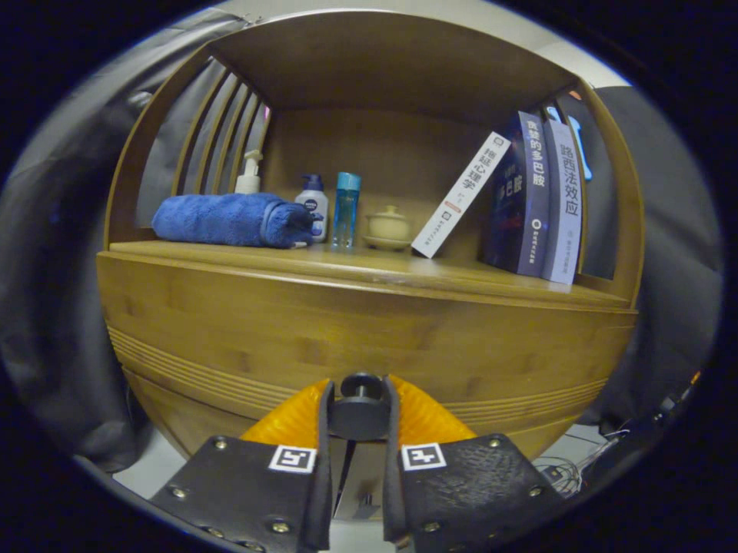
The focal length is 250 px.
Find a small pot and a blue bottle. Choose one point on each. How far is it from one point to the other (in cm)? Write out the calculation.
Small pot: pixel (388, 223), depth: about 37.1 cm
Blue bottle: pixel (347, 189), depth: about 37.6 cm
Difference across the image: about 9.5 cm
Depth difference = 37.6 - 37.1 = 0.5 cm
Total distance = sqrt(difference across the image^2 + depth difference^2) = sqrt(9.5^2 + 0.5^2) = 9.5 cm
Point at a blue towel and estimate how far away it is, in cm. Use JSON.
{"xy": [237, 220], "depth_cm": 20.0}
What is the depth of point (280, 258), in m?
0.150
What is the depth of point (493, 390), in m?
0.144
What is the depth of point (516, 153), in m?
0.247
